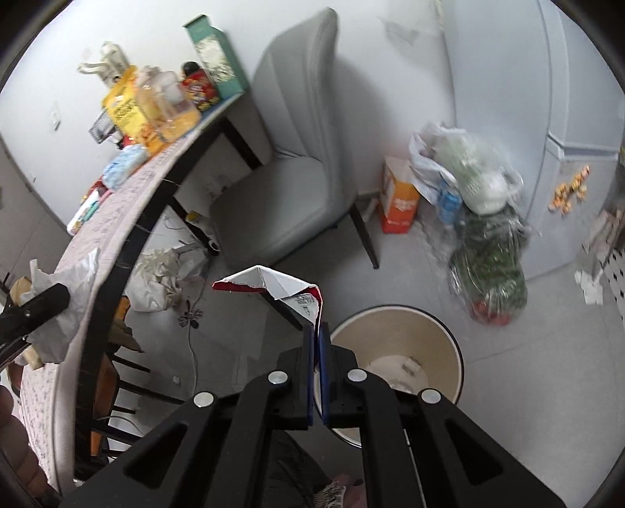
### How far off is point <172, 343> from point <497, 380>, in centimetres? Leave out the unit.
150.1

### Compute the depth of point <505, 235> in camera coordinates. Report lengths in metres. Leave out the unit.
0.487

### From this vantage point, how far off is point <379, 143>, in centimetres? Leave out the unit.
88.8

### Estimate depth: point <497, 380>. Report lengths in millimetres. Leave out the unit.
571

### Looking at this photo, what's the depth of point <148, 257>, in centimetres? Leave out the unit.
129.5

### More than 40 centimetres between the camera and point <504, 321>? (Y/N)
Y.

